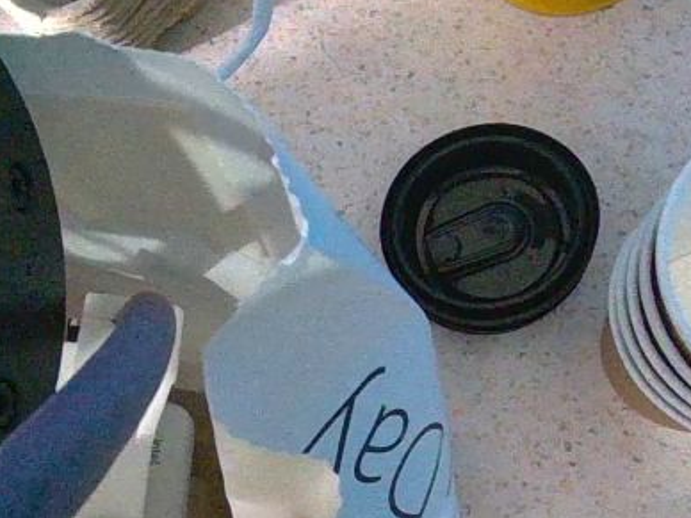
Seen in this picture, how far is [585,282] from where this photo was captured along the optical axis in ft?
1.078

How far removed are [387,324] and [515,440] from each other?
0.773ft

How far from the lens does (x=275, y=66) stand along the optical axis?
392mm

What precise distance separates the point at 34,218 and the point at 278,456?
4.7cm

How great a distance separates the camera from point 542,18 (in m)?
0.375

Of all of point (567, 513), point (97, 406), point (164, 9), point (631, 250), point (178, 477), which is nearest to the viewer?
point (97, 406)

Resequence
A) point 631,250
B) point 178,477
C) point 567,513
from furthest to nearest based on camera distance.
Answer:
point 567,513 > point 631,250 > point 178,477

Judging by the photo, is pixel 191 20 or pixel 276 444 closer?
pixel 276 444

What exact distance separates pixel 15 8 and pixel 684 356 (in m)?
0.323

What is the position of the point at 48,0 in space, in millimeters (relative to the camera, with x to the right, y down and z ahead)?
(-151, -131, 352)

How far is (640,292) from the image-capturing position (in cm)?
20.9

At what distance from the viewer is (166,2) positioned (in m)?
0.357

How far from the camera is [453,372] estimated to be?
0.326 m

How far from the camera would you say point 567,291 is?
0.940ft

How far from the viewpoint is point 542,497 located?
30.4 cm

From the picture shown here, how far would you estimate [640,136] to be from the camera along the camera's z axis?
13.68 inches

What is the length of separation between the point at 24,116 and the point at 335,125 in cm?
28.8

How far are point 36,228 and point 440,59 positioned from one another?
12.35 inches

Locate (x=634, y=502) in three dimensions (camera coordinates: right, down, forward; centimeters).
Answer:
(12.3, 10.4, 29.8)

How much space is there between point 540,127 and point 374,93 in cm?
8.6

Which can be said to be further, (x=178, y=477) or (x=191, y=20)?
(x=191, y=20)

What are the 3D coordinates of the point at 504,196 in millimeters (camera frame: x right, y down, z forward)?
(71, -28, 320)

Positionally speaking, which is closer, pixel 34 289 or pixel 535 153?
pixel 34 289
